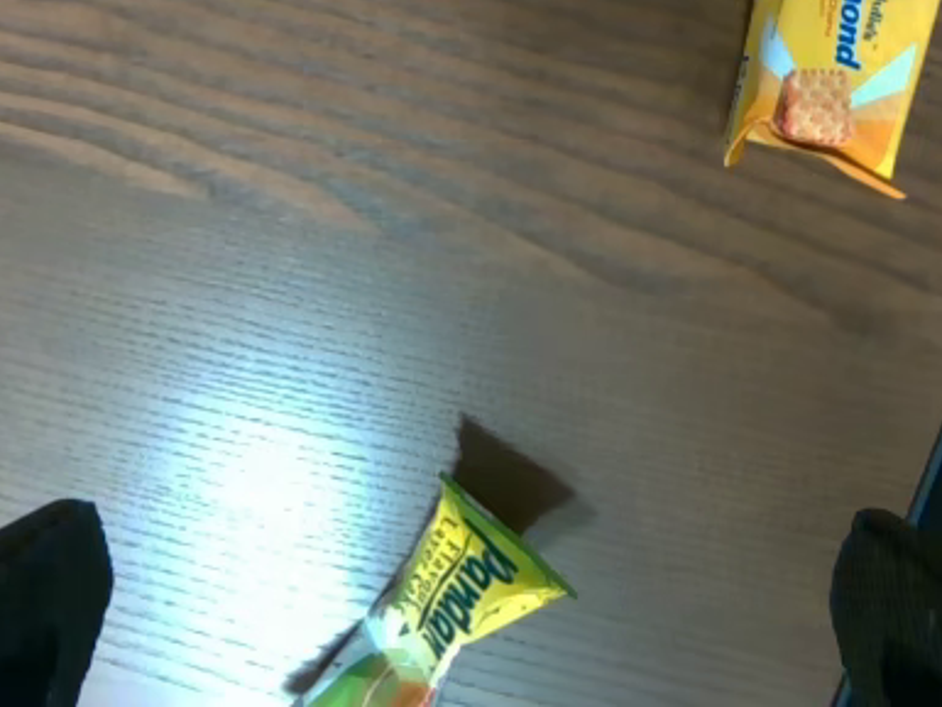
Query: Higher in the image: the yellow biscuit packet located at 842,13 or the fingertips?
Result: The yellow biscuit packet located at 842,13.
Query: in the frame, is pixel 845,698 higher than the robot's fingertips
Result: No.
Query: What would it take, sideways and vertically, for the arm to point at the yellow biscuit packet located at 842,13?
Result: 11.2 centimeters to the right and 3.7 centimeters up.
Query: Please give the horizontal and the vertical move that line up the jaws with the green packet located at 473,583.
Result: 0.3 centimeters to the right and 12.5 centimeters down.
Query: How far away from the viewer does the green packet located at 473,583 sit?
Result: 24.8 centimeters.
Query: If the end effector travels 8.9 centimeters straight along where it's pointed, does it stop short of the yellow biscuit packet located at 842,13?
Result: Yes.
